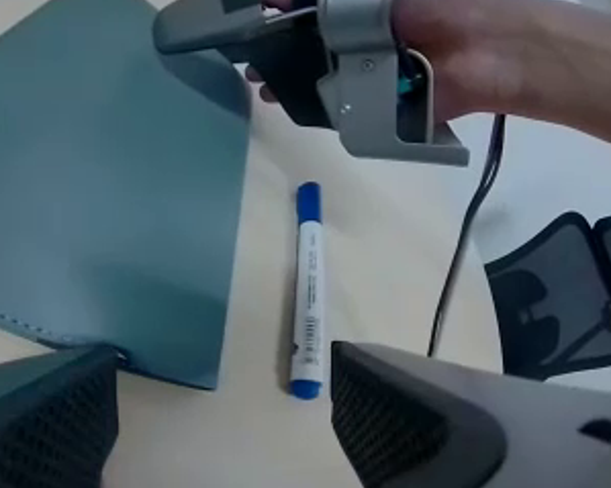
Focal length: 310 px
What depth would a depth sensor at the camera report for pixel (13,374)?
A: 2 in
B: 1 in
A
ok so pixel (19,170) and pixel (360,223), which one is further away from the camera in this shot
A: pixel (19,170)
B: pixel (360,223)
B
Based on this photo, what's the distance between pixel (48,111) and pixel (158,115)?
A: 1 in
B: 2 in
B
